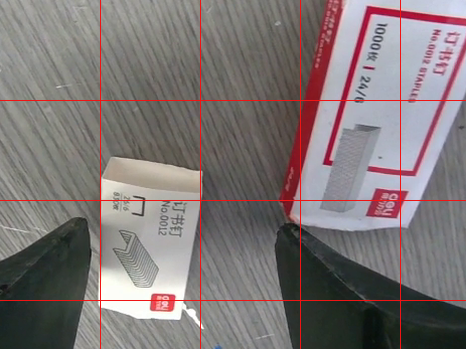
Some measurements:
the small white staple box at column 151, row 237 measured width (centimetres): 3.0
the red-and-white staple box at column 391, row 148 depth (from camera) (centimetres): 11.9
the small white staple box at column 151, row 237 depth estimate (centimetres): 13.9
